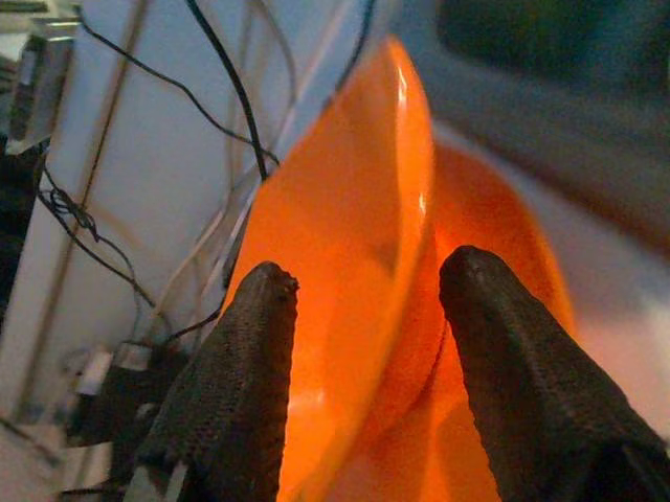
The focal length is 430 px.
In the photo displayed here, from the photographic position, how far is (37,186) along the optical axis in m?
0.419

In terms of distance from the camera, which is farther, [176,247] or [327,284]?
[176,247]

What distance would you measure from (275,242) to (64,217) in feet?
0.983

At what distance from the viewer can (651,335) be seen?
0.332ft

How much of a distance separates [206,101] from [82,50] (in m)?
0.109

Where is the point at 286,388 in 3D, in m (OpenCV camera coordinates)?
(-0.010, 0.027, 0.084)

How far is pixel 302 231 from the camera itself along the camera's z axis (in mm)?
247

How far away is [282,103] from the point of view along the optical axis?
44.4cm

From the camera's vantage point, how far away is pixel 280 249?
0.256 metres

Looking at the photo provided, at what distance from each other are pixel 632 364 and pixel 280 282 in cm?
8.9

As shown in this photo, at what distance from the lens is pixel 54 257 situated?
469 millimetres

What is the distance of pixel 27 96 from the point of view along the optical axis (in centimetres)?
34.9

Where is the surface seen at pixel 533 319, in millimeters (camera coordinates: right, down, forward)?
(33, 12, 72)

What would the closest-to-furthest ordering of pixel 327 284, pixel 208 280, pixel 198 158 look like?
1. pixel 327 284
2. pixel 198 158
3. pixel 208 280

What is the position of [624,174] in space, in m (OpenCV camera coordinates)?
(0.084, -0.023, 0.124)

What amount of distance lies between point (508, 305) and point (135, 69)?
0.418 m

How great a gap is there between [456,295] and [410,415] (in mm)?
87

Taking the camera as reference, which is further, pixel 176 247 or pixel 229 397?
pixel 176 247

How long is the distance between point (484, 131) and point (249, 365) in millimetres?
169

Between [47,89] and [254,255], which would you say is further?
[47,89]

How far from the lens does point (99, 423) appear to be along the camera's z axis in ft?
1.604

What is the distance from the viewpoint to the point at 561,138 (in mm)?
153

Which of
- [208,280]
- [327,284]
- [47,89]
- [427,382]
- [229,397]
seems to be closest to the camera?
[229,397]
